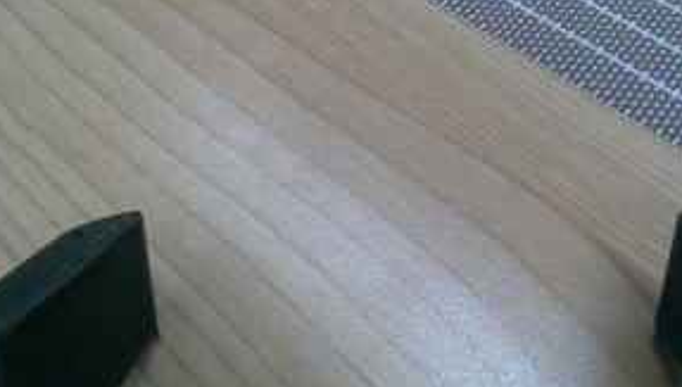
In terms of distance to the camera, between the spot at pixel 623,362 and the spot at pixel 20,381 the larger belongs to the spot at pixel 623,362.
